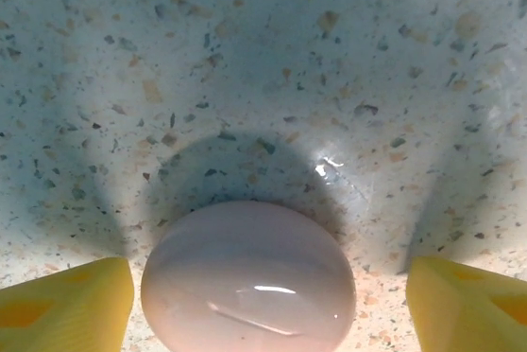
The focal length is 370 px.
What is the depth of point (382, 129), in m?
0.076
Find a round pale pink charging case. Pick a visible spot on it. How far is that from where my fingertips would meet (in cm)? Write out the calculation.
Where the fingertips would meet: at (269, 276), depth ≈ 9.3 cm
Round pale pink charging case: at (248, 282), depth ≈ 7.3 cm
Forward = object depth - fingertip depth = 7.3 - 9.3 = -2.0 cm
Right of the fingertips ≈ -0.4 cm
Down from the fingertips ≈ -0.6 cm
Distance = sqrt(forward^2 + right^2 + down^2) = sqrt((-2.0)^2 + (-0.4)^2 + (-0.6)^2) = 2.1 cm
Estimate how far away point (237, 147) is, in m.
0.080
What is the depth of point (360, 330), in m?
0.110
